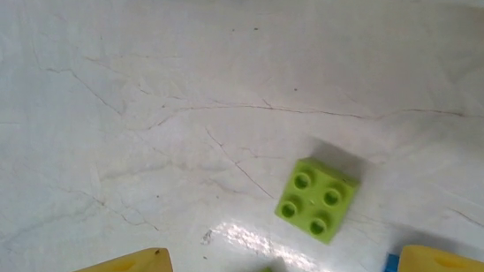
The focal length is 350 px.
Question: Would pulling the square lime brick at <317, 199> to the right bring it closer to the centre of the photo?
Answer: no

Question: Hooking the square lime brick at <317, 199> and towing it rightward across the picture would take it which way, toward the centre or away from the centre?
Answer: away from the centre

